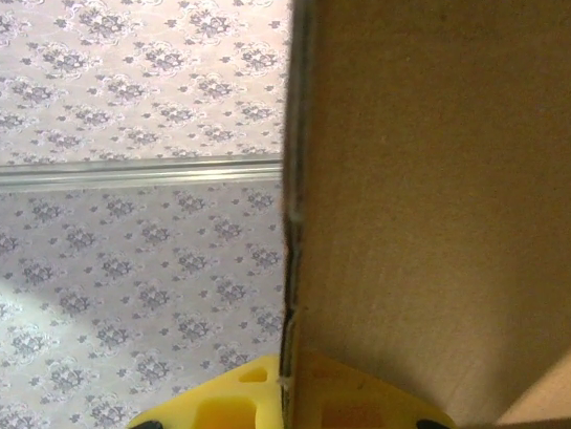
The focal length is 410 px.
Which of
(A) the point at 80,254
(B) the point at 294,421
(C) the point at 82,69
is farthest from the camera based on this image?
(A) the point at 80,254

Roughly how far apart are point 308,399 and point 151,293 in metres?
0.67

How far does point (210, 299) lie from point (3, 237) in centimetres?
38.1

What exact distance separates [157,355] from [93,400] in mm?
110

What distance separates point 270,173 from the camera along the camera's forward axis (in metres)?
0.80

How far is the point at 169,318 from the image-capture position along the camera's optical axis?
676mm

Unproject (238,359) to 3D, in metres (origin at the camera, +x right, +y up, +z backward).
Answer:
(-0.076, -0.234, -0.656)

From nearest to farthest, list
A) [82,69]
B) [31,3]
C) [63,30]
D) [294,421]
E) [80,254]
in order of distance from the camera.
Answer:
[294,421]
[31,3]
[63,30]
[82,69]
[80,254]

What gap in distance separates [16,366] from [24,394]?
47 millimetres

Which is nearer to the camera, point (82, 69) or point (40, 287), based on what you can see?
point (82, 69)

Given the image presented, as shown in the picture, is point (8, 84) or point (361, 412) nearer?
point (361, 412)

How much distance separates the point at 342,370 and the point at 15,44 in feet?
1.99

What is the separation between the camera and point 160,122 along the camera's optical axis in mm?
675

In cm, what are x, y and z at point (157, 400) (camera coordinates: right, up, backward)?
(-19.6, -28.5, -62.0)

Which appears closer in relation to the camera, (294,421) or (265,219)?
(294,421)

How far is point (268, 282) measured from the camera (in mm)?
717

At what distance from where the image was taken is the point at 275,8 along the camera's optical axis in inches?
19.88

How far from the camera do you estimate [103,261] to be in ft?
2.33

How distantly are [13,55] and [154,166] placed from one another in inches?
11.35

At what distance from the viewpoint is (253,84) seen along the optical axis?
62.0 cm

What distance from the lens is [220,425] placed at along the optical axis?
0.07 meters

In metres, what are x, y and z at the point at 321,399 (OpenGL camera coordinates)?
(0.006, -0.032, -0.071)

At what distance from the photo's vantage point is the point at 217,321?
0.68 m
